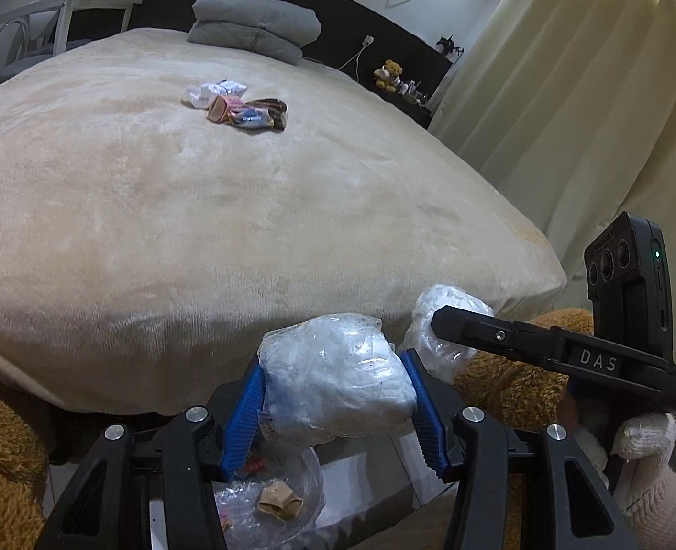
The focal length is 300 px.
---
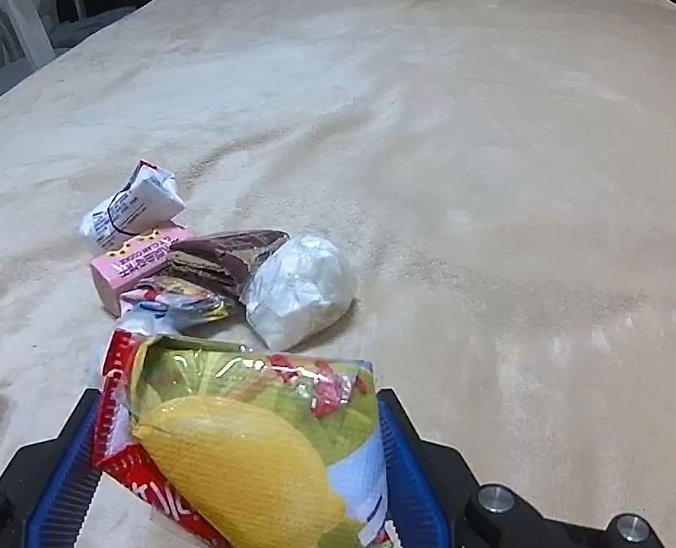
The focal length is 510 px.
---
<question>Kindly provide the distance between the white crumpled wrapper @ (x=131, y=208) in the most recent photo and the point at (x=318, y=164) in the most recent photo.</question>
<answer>14.5 cm</answer>
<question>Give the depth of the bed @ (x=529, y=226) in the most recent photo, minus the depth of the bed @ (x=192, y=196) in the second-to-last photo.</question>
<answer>7.9 cm</answer>
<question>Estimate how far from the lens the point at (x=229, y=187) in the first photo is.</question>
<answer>23.9 cm</answer>
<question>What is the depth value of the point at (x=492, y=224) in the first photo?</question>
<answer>52.3 cm</answer>
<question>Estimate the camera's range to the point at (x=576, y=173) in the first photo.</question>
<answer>96.2 cm</answer>
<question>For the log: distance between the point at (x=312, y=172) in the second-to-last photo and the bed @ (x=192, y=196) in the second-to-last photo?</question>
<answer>13.9 cm</answer>
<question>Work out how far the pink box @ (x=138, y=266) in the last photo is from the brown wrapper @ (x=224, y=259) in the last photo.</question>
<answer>5.8 cm</answer>
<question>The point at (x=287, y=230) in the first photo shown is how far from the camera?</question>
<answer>24.6 cm</answer>
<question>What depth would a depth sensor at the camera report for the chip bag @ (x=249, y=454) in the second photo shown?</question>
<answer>8.8 cm</answer>
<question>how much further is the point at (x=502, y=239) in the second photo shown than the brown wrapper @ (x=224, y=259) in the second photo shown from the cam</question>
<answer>4.2 cm</answer>
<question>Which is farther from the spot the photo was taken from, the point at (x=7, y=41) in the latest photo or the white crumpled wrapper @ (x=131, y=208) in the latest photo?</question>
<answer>the point at (x=7, y=41) in the latest photo</answer>
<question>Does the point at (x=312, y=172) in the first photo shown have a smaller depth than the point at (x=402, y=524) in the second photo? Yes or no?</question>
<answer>no</answer>
